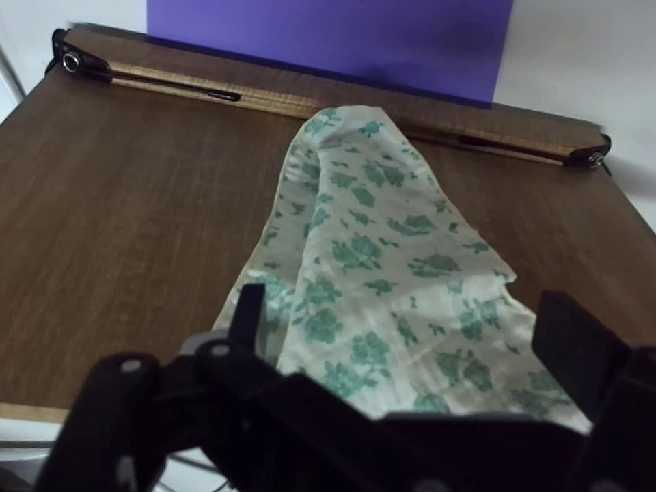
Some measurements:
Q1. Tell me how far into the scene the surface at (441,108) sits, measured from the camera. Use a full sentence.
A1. The camera is separated from the surface at (441,108) by 363 millimeters.

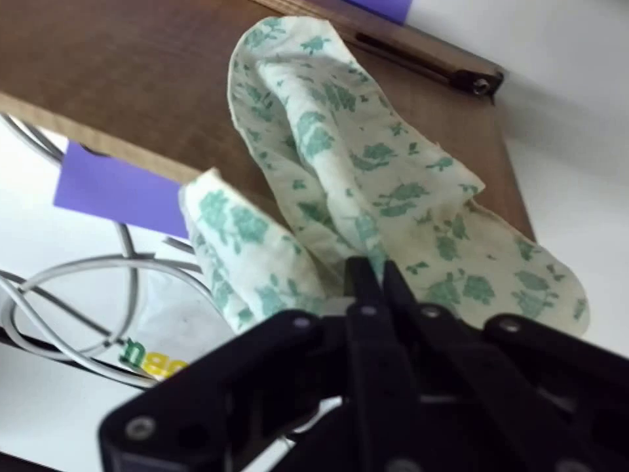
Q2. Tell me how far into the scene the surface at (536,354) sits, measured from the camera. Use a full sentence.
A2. The camera is separated from the surface at (536,354) by 114 millimeters.

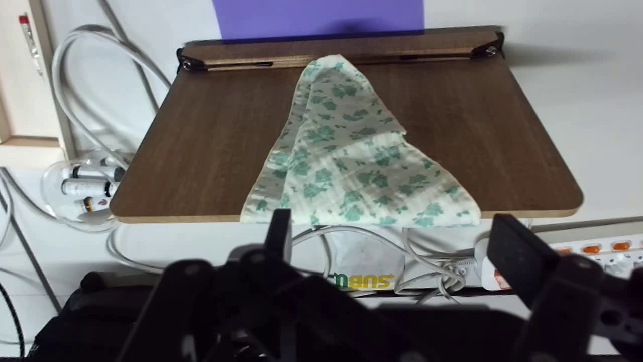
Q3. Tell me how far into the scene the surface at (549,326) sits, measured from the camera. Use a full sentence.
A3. The camera is separated from the surface at (549,326) by 80 millimeters.

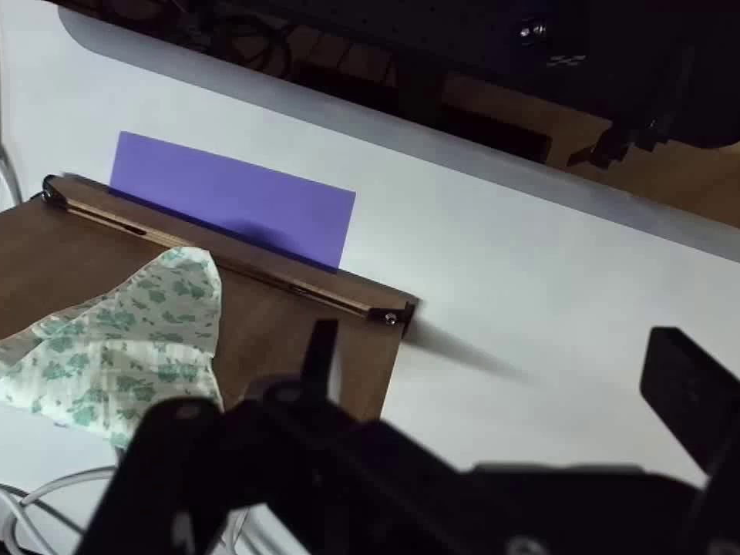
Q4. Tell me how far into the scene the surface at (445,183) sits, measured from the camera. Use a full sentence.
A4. The camera is separated from the surface at (445,183) by 586 millimeters.

